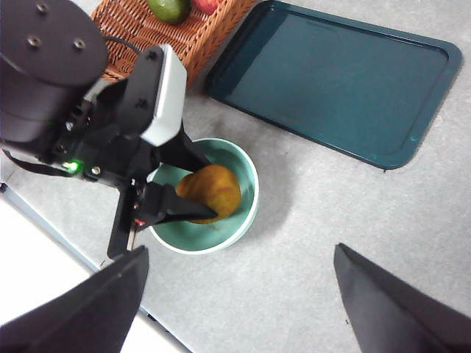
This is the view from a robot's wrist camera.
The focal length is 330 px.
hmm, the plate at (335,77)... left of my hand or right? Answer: right
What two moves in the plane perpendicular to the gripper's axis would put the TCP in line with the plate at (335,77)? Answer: 0.111 m to the right / 0.038 m up
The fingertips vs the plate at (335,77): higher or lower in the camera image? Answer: lower
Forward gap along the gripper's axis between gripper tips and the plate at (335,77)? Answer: 0.303 m
